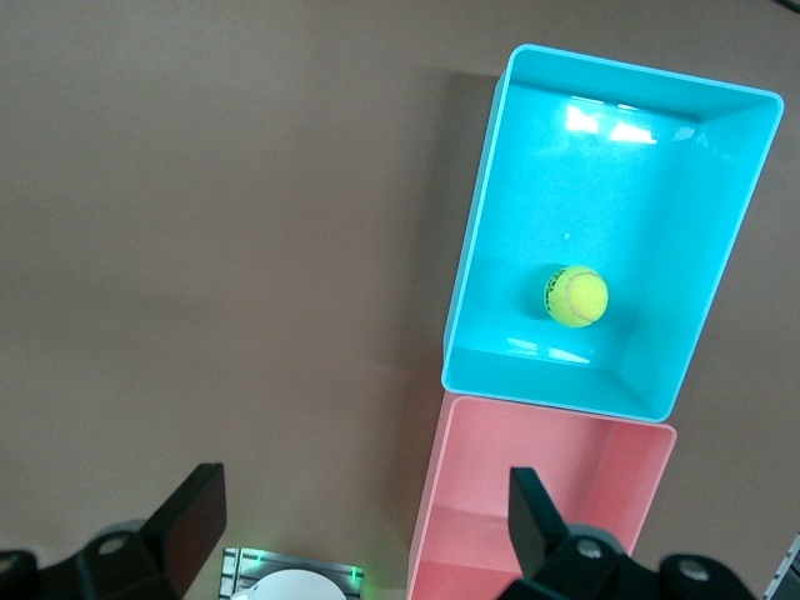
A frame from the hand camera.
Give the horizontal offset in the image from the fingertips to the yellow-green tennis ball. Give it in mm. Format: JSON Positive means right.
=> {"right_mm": 190}
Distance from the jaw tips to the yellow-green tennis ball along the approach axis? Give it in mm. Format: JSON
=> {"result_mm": 337}
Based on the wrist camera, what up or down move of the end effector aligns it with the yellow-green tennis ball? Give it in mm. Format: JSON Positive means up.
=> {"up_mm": 27}
